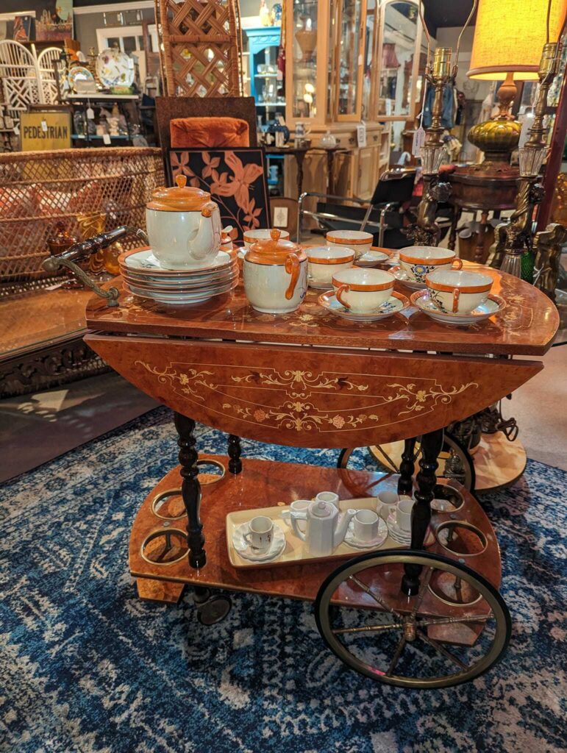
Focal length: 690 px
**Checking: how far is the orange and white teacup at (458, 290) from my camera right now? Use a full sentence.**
The orange and white teacup at (458, 290) has a depth from the camera of 1.03 metres.

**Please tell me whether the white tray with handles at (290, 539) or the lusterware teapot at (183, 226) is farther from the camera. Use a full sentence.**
Looking at the white tray with handles at (290, 539) and the lusterware teapot at (183, 226), the one further back is the white tray with handles.

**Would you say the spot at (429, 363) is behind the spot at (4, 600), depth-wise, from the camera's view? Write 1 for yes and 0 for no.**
0

